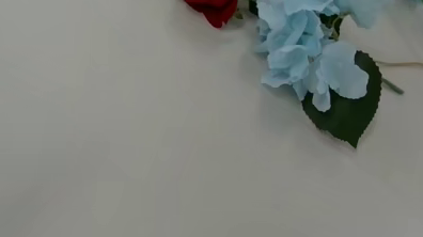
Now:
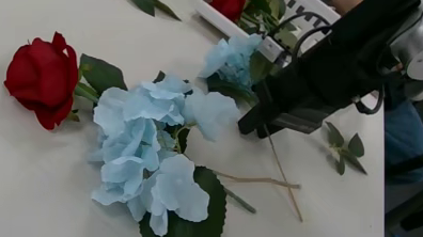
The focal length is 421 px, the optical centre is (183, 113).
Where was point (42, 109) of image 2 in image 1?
[210, 10]
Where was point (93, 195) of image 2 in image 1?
[263, 80]
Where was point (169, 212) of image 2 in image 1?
[331, 91]
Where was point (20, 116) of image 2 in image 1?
[193, 18]
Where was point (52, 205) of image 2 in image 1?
[232, 89]
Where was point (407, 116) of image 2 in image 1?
out of view
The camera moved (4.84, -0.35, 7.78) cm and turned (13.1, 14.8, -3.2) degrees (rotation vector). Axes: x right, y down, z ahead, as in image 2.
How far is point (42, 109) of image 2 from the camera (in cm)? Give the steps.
Match in image 1: (210, 10)
Lens distortion: small
Corrected for the turn = (210, 10) rotated by (-13.1, -14.8, 3.2) degrees = (104, 106)
Shift in x = 104 - 42 = 62 px
Pixels from centre = 104 - 183 = -79 px
Depth = (focal length × move right - pixels from centre × move ahead) / shift = (421 × 4.84 - (-79) × 7.78) / 62 = (2037.64 - (-614.62)) / 62 = 2652.26 / 62 = 42.8 cm
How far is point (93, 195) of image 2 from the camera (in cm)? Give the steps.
Match in image 1: (263, 80)
Lens distortion: small
Corrected for the turn = (263, 80) rotated by (-13.1, -14.8, 3.2) degrees = (152, 179)
Shift in x = 152 - 93 = 59 px
Pixels from centre = 152 - 183 = -31 px
Depth = (focal length × move right - pixels from centre × move ahead) / shift = (421 × 4.84 - (-31) × 7.78) / 59 = (2037.64 - (-241.18)) / 59 = 2278.82 / 59 = 38.6 cm
